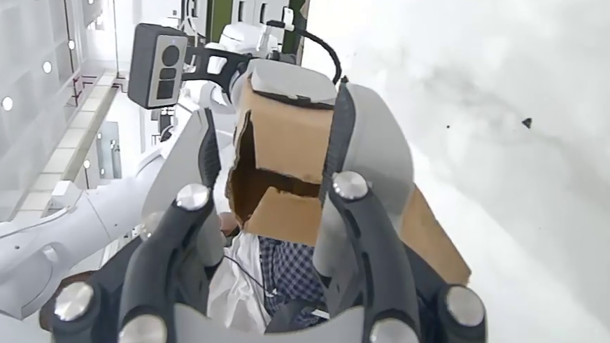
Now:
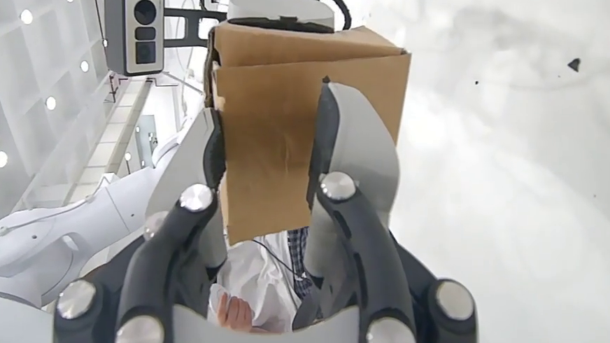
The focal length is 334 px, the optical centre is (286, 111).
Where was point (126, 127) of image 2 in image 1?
[88, 133]
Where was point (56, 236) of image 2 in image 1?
[38, 247]
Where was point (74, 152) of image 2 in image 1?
[29, 157]
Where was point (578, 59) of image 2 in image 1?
[530, 118]
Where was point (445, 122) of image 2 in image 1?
[420, 156]
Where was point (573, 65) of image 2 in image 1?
[526, 123]
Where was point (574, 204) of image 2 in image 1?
[524, 232]
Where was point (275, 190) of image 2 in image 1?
[301, 219]
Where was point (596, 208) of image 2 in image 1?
[540, 236]
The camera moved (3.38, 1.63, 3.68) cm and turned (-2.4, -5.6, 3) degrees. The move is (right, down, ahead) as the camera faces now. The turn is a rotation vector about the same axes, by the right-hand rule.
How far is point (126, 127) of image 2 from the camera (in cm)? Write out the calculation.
In image 1: (88, 133)
Lens distortion: small
Without the rotation = (88, 133) rotated by (2.4, 5.6, -3) degrees = (131, 127)
Disparity in x = 131 - 126 = 5 px, too small to triangulate
Estimated depth ≈ 615.0 cm
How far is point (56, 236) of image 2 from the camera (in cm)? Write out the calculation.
In image 1: (38, 247)
Lens distortion: too large to triangulate
Estimated depth ≈ 46.4 cm
